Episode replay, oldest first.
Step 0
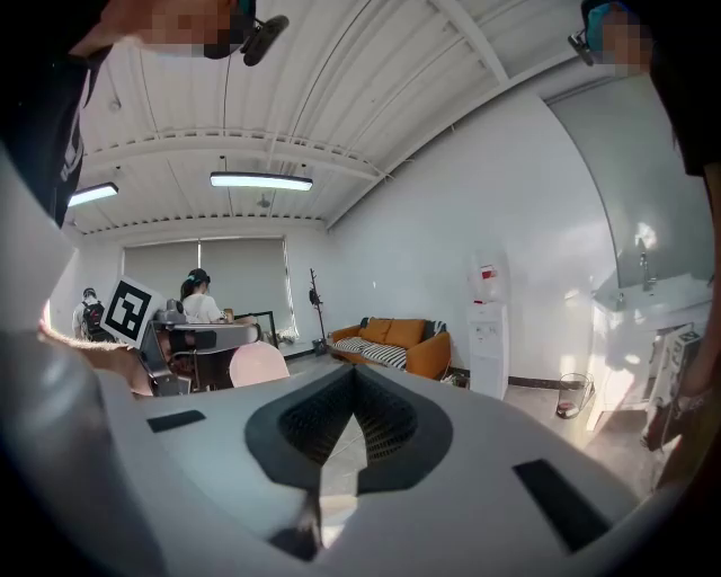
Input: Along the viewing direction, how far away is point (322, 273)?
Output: 12 ft
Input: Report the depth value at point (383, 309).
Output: 9 ft
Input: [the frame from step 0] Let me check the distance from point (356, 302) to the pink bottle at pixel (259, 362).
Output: 10 ft
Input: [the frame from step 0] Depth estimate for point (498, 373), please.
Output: 3 ft
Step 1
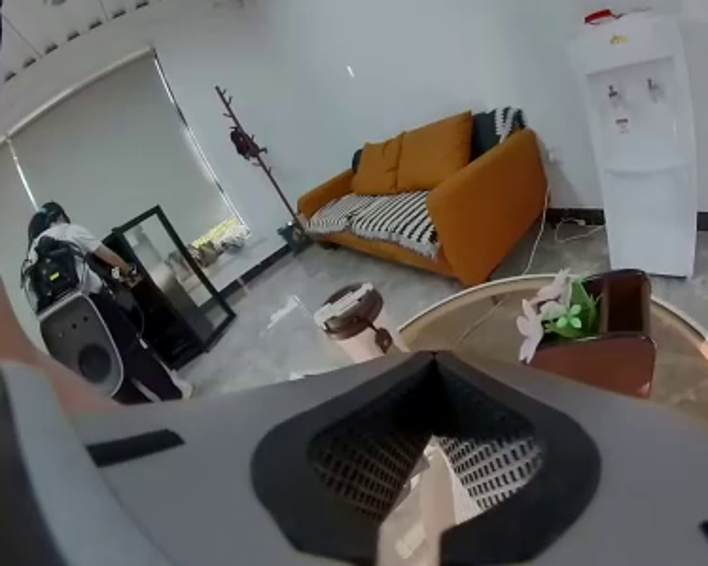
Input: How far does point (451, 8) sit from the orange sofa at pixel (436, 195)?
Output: 3 ft
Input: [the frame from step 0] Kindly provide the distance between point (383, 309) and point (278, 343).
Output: 7 ft
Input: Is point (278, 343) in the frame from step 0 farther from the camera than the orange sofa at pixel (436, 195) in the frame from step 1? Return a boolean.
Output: True
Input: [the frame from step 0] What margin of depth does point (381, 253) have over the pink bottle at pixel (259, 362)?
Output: 8 ft
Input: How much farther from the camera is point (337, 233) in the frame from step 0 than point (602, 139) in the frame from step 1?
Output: 10 ft
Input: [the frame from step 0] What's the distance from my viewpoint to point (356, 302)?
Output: 11 ft
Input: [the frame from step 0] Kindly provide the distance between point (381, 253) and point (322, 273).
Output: 5 ft
